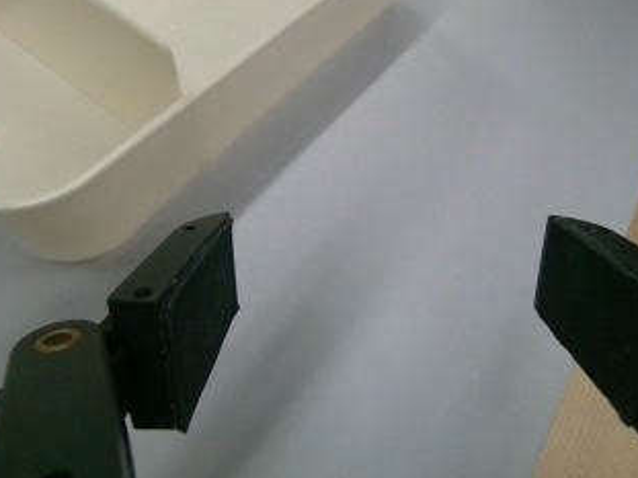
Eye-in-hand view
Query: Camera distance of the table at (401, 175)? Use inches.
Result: Depth: 7.5 in.
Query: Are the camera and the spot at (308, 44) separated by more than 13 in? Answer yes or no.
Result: No.
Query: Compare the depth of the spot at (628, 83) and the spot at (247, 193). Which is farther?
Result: The spot at (628, 83), it's more distant.
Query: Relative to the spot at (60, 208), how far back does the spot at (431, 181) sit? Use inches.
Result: I'd say 3.1 in.
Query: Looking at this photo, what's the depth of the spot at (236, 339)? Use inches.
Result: The camera is 6.0 in from the spot at (236, 339).
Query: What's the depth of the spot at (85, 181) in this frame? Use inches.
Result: About 4.3 in from the camera.
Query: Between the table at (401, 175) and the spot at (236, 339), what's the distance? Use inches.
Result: Just about 3.8 in.
